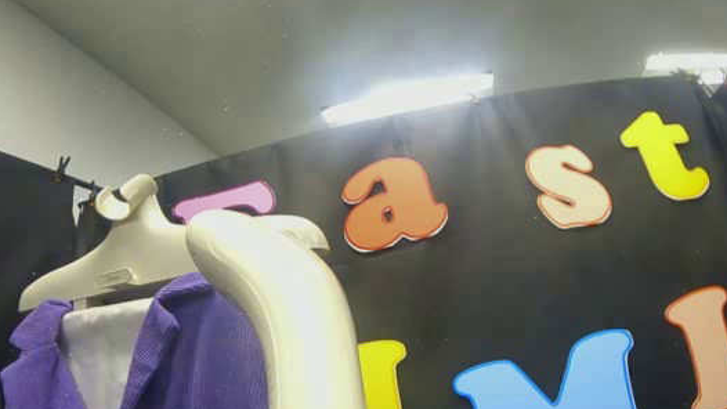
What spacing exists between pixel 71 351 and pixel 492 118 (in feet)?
3.400

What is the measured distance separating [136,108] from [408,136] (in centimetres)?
219.2

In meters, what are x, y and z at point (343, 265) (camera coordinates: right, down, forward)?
(-0.042, 0.150, 0.964)

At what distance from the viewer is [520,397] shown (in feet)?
2.365

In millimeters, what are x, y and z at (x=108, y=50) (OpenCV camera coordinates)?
(-1432, -1113, 2227)

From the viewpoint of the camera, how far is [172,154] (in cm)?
286.1

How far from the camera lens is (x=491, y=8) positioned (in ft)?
7.883

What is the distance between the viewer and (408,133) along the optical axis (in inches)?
44.17

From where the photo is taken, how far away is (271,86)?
9.692 ft

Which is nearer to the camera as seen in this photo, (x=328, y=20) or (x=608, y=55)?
(x=328, y=20)

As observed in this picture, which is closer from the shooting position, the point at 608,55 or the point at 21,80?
the point at 21,80

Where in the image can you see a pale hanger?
(125, 261)

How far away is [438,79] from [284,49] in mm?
1107

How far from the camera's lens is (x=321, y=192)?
1.083m

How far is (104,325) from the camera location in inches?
13.73

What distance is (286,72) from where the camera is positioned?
112.17 inches

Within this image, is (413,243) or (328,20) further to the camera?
(328,20)

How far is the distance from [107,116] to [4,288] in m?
1.730
